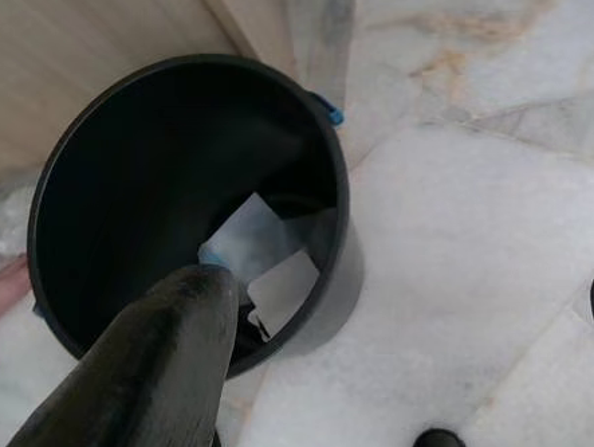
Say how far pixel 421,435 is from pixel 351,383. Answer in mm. About 103 mm
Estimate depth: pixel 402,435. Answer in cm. About 63.8 cm
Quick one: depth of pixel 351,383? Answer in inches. About 26.2 in
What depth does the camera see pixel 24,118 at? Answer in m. About 0.696 m
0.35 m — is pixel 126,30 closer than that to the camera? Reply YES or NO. NO
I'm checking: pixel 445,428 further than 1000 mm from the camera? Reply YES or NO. NO
